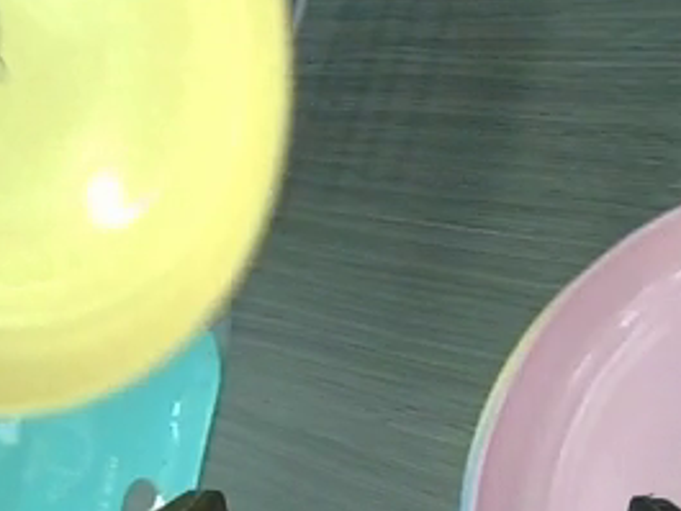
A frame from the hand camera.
The distance from the camera to pixel <350, 70> is 45.3 cm.
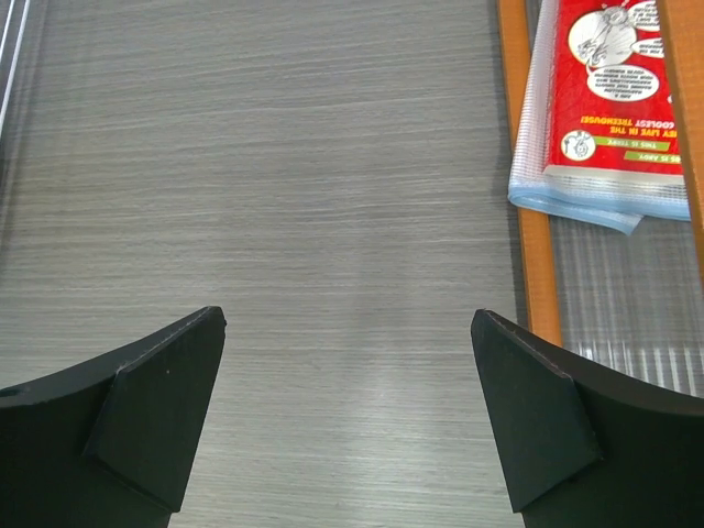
The distance from the camera to pixel <94, 162> is 41.3 cm.
